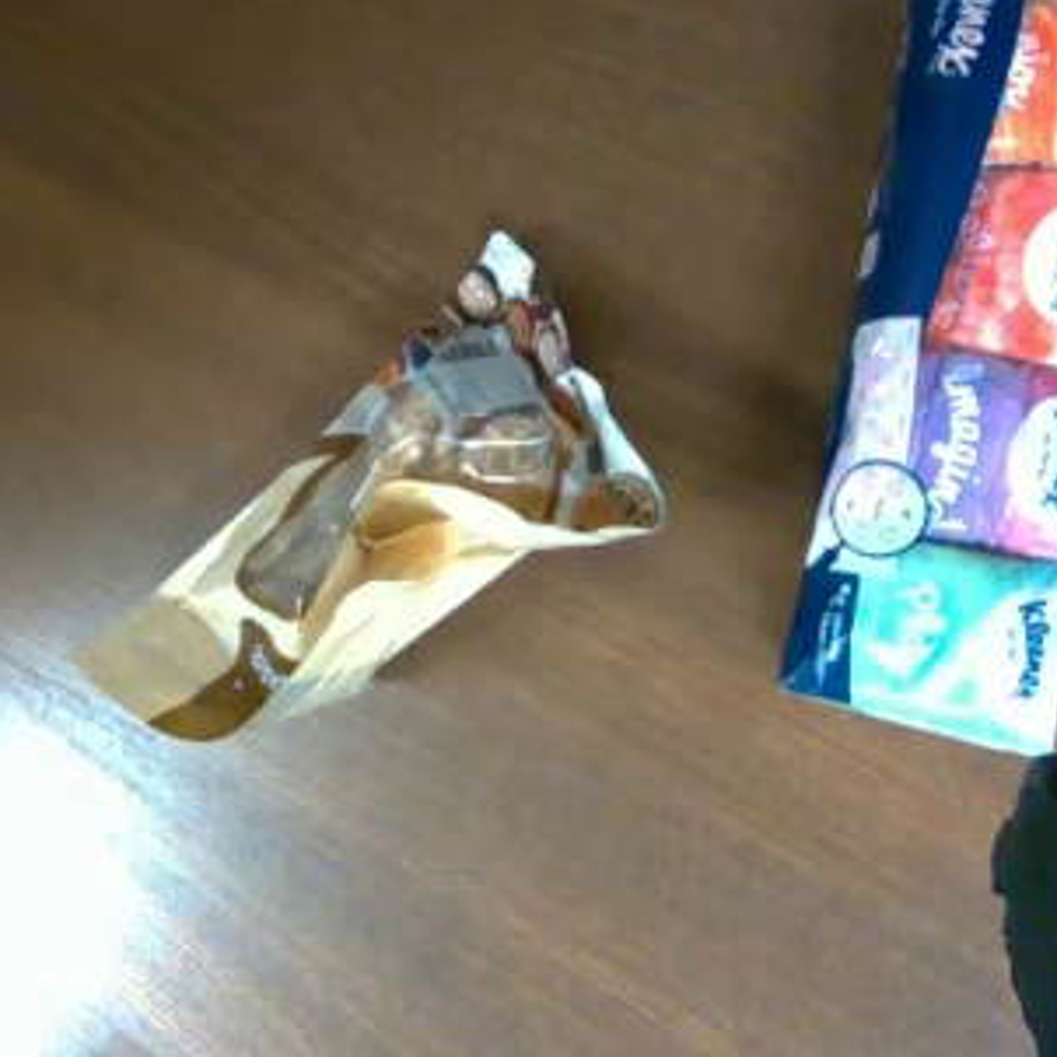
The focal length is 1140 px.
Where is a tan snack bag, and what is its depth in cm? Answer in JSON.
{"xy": [474, 467], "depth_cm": 37.0}
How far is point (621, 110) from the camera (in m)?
0.418
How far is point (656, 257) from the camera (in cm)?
40.8
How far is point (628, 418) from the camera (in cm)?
40.5
